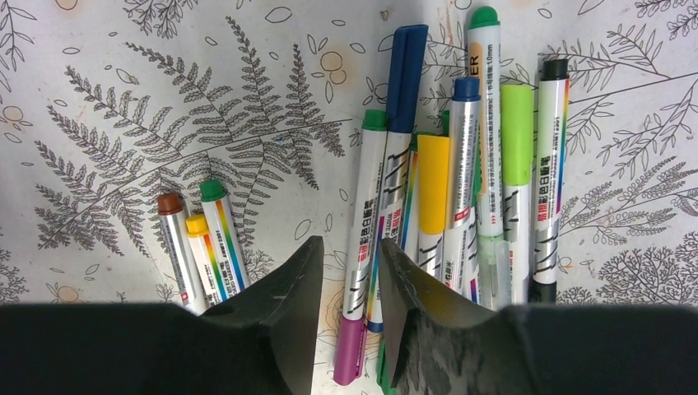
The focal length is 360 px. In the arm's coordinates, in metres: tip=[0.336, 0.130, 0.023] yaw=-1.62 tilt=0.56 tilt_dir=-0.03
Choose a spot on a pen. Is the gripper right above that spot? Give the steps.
Pen: pixel (411, 34)
Going straight down, the gripper lands at: (351, 231)
Gap right in the picture ~ 0.024 m
Gap up in the picture ~ 0.082 m
Picture right, in the arm's axes = (cos(yaw), sin(yaw)) = (cos(-1.62), sin(-1.62)) = (-0.049, -0.999)
Picture up, in the arm's axes = (-sin(yaw), cos(yaw)) = (0.999, -0.049)
Move = gap right * picture right + gap up * picture up = 0.024 * (-0.049, -0.999) + 0.082 * (0.999, -0.049) = (0.081, -0.028) m
New position = tip + move = (0.336, 0.130) + (0.081, -0.028) = (0.417, 0.102) m
Distance to move = sqrt(0.081**2 + (-0.028)**2) = 0.086 m
Lined up (within 0.02 m)? 0.086 >= 0.02, so no
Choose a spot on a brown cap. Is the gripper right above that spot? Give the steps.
Brown cap: pixel (170, 206)
Going straight down, the gripper lands at: (351, 231)
Gap right in the picture ~ -0.081 m
Gap up in the picture ~ 0.013 m
Picture right, in the arm's axes = (cos(yaw), sin(yaw)) = (cos(-1.62), sin(-1.62)) = (-0.049, -0.999)
Picture up, in the arm's axes = (-sin(yaw), cos(yaw)) = (0.999, -0.049)
Move = gap right * picture right + gap up * picture up = -0.081 * (-0.049, -0.999) + 0.013 * (0.999, -0.049) = (0.017, 0.080) m
New position = tip + move = (0.336, 0.130) + (0.017, 0.080) = (0.353, 0.210) m
Distance to move = sqrt(0.017**2 + 0.080**2) = 0.082 m
Lined up (within 0.02 m)? 0.082 >= 0.02, so no
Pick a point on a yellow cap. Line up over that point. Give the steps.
Yellow cap: pixel (432, 144)
Going straight down, the gripper lands at: (351, 231)
Gap right in the picture ~ 0.032 m
Gap up in the picture ~ 0.043 m
Picture right, in the arm's axes = (cos(yaw), sin(yaw)) = (cos(-1.62), sin(-1.62)) = (-0.049, -0.999)
Picture up, in the arm's axes = (-sin(yaw), cos(yaw)) = (0.999, -0.049)
Move = gap right * picture right + gap up * picture up = 0.032 * (-0.049, -0.999) + 0.043 * (0.999, -0.049) = (0.041, -0.034) m
New position = tip + move = (0.336, 0.130) + (0.041, -0.034) = (0.377, 0.096) m
Distance to move = sqrt(0.041**2 + (-0.034)**2) = 0.053 m
Lined up before moving (within 0.02 m)? 0.053 >= 0.02, so no
